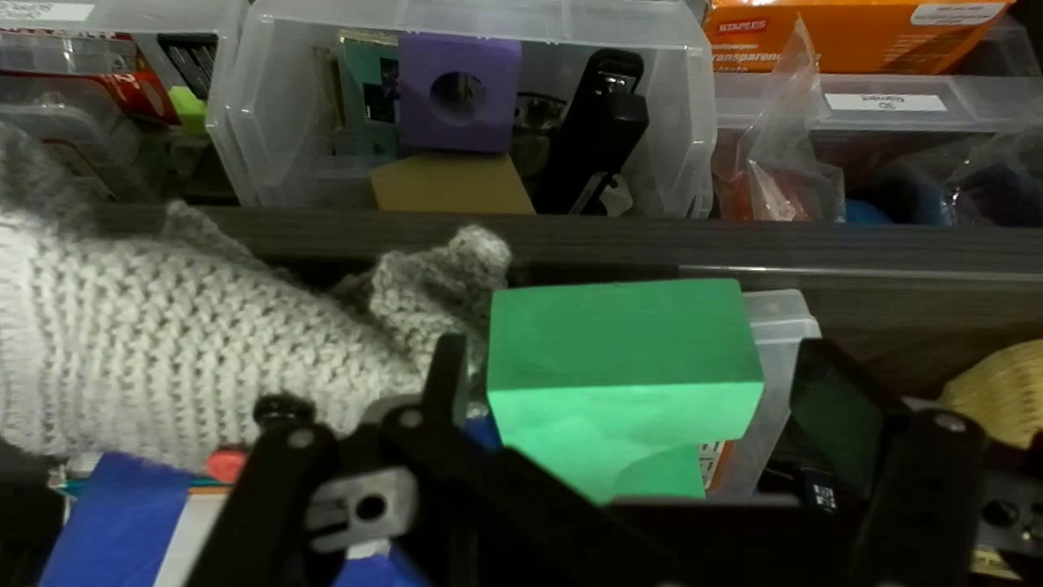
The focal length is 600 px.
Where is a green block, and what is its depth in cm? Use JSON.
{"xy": [623, 342], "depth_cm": 16.5}
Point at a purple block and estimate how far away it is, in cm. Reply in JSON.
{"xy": [464, 134], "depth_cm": 40.5}
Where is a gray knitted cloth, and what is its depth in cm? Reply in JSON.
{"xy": [188, 342], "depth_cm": 16.6}
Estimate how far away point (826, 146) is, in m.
0.419
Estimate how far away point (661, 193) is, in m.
0.402
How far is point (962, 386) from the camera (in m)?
0.252
